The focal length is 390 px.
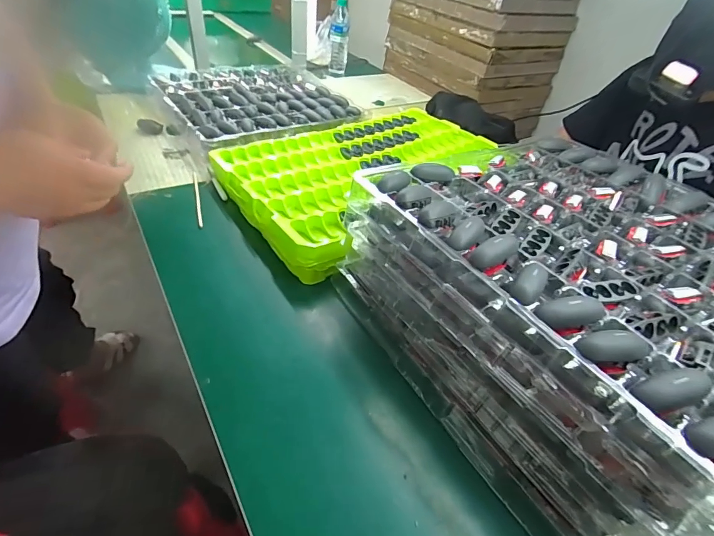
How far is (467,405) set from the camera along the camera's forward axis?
1.429 ft

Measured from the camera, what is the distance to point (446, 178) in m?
0.539

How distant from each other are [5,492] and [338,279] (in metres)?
0.538

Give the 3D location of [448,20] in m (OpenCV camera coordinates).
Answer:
(0.356, -0.962, 1.512)

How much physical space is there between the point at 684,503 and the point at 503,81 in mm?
1550

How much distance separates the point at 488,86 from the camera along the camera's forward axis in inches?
58.90

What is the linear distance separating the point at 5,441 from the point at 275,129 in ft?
2.847

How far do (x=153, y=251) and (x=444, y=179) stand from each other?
1.536 feet

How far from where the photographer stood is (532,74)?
1.585 m

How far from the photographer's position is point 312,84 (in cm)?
114.6

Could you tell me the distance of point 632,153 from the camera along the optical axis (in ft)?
3.057

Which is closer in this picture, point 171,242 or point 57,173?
point 57,173

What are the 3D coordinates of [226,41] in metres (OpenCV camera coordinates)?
(-0.701, -1.218, 2.094)

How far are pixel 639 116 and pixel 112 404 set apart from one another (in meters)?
1.669

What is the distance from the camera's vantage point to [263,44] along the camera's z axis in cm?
156.0

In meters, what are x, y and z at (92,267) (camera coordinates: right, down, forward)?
(-1.004, -0.001, 1.474)

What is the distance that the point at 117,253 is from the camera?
4.959ft

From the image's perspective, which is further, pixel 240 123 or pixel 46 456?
pixel 240 123

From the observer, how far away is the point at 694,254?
1.532 ft

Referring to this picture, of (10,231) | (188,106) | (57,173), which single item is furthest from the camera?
(188,106)

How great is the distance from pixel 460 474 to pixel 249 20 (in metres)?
2.327

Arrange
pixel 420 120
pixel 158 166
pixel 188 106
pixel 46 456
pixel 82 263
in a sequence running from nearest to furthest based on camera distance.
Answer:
pixel 46 456 < pixel 158 166 < pixel 188 106 < pixel 420 120 < pixel 82 263

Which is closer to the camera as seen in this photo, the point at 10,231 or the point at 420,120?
the point at 10,231
